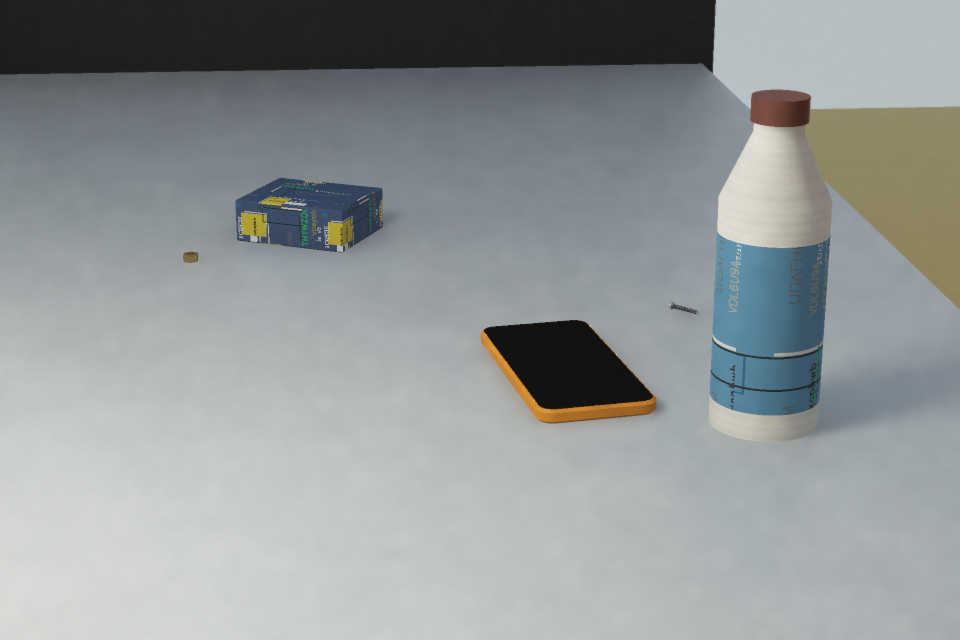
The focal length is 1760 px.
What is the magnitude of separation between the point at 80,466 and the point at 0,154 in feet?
2.302

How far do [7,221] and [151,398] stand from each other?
401 millimetres

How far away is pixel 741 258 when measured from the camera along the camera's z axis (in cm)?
90.4

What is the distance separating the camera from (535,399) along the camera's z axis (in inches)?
37.98

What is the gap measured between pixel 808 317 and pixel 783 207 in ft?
0.205

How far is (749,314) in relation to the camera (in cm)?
91.0

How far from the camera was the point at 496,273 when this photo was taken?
3.963ft

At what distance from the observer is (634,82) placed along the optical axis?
1827 millimetres

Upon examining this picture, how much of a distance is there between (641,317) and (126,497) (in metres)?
0.387

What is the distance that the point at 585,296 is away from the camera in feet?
3.807

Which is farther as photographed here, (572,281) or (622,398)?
(572,281)

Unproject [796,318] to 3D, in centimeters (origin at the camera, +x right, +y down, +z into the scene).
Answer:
(16.3, -0.1, 90.9)

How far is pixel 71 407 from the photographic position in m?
0.976

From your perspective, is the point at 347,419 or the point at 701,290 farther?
the point at 701,290

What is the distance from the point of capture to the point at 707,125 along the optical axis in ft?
5.374

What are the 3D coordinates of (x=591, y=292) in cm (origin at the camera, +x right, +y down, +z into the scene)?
(7.4, -1.8, 116.8)

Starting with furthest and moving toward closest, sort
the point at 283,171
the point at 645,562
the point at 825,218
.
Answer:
the point at 283,171 → the point at 825,218 → the point at 645,562
